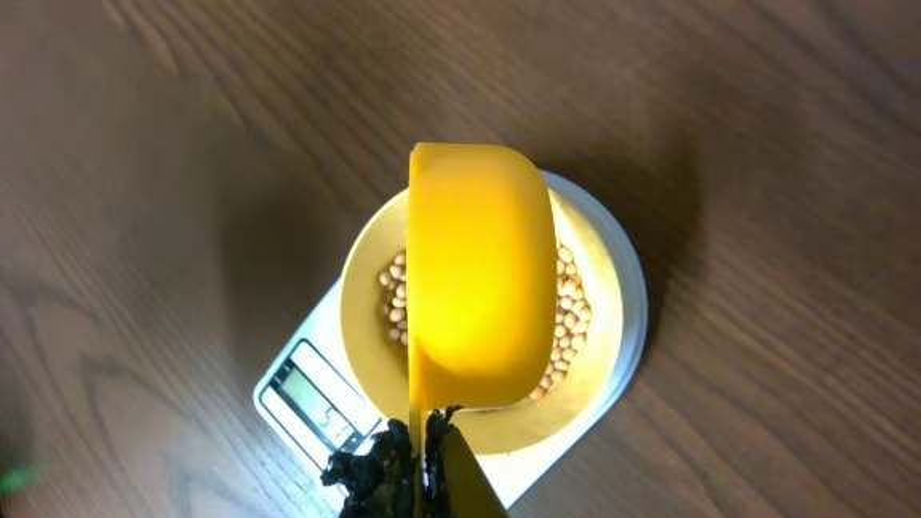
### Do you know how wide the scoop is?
30 mm

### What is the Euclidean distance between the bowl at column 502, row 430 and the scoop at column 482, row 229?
146 mm

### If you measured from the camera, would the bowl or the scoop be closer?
the scoop

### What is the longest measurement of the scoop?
55 mm

